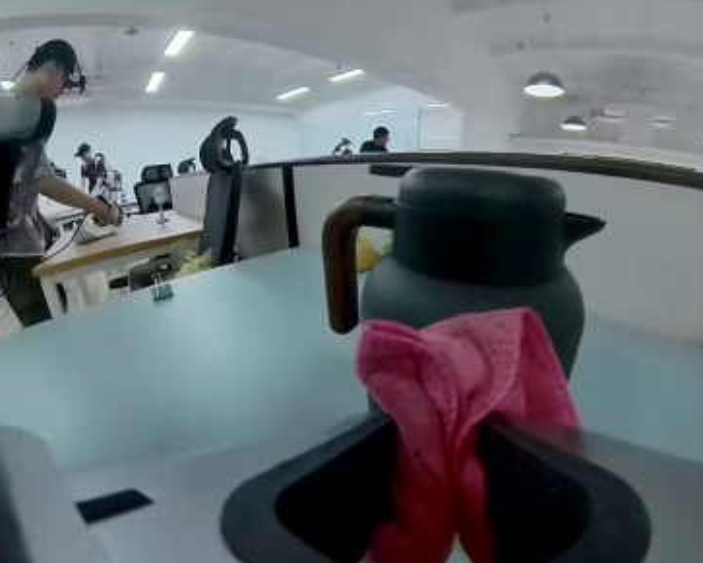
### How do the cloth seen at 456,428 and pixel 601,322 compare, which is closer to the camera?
cloth seen at 456,428

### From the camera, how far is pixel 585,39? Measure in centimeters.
257.9

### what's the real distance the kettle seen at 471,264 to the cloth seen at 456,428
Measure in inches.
2.6

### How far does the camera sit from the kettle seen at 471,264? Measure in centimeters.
11.6

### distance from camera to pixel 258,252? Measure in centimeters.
120.8

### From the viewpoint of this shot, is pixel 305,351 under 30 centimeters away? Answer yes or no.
no

